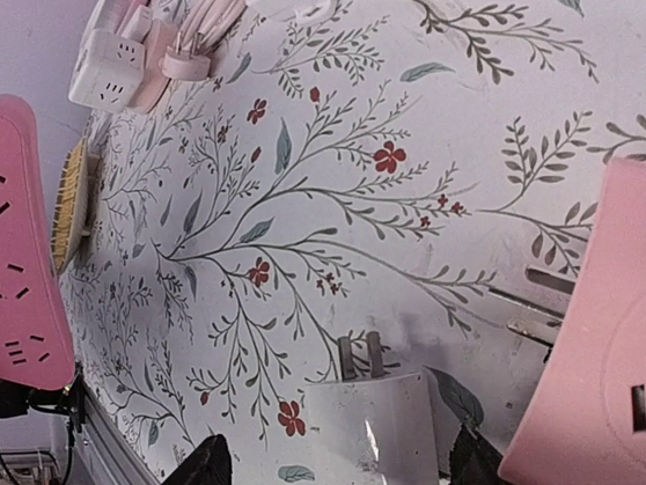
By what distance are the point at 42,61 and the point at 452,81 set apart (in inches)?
31.16

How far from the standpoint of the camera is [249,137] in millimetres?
224

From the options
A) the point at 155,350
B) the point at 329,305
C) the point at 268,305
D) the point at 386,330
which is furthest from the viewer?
the point at 155,350

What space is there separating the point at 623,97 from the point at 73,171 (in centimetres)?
64.3

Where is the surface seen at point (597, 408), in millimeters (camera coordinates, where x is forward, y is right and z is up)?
(46, 42, -25)

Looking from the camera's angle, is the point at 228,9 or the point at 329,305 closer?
the point at 329,305

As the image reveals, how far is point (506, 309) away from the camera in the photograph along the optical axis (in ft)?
0.371

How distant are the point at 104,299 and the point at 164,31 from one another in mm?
279

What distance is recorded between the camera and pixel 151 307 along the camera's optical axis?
0.939 ft

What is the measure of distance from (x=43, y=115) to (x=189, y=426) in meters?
0.683

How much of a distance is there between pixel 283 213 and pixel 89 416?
0.414 metres

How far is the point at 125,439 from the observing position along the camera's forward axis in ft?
1.018

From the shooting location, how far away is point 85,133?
2.188 feet

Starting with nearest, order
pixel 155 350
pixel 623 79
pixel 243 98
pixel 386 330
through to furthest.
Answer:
1. pixel 623 79
2. pixel 386 330
3. pixel 243 98
4. pixel 155 350

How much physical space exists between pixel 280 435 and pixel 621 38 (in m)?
0.215

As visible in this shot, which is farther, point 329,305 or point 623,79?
point 329,305

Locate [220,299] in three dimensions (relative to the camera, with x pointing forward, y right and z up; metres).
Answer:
(0.219, -0.059, -0.032)

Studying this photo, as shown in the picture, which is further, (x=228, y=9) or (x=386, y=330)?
(x=228, y=9)

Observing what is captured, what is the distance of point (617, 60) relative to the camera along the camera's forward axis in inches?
3.70

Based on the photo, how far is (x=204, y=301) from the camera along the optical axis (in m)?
0.232

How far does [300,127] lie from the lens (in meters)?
0.193

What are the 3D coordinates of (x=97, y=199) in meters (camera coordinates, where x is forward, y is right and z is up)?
(0.456, -0.293, 0.057)

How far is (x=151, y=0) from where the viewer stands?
1.623ft
